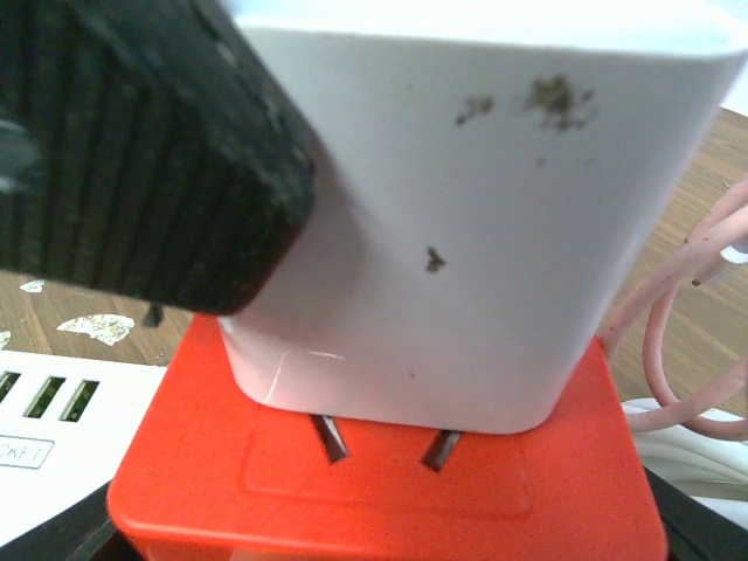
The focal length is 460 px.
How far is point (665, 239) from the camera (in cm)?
23.1
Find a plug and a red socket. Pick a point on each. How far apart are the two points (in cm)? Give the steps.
Plug: pixel (468, 223), depth ≈ 3.4 cm
Red socket: pixel (386, 479), depth ≈ 4.7 cm
Offset across the image ≈ 2.6 cm
Depth offset = 4.7 − 3.4 = 1.3 cm
Total distance = √(offset across the image² + depth offset²) = √(2.6² + 1.3²) = 2.9 cm
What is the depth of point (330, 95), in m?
0.029
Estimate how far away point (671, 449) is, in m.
0.129
